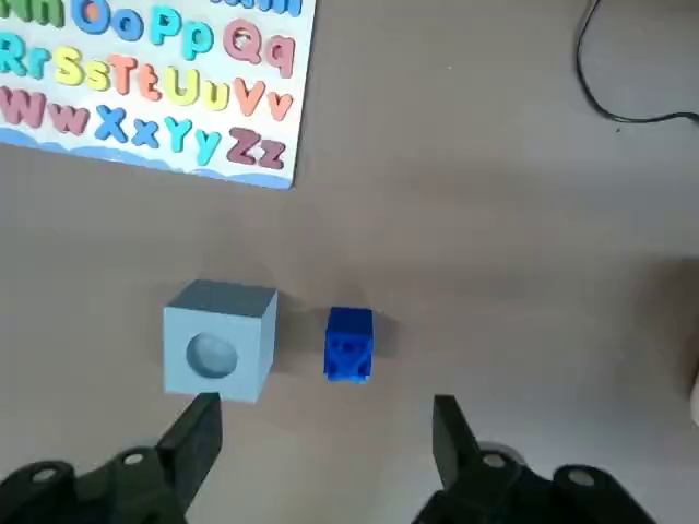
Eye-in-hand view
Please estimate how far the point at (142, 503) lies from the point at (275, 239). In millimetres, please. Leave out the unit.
372

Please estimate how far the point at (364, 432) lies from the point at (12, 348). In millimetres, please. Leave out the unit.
422

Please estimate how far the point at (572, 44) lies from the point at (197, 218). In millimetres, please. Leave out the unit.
396

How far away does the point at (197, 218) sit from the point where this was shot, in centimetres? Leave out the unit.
43.8

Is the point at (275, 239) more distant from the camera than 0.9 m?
no

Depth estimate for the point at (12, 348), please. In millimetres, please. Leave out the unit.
487

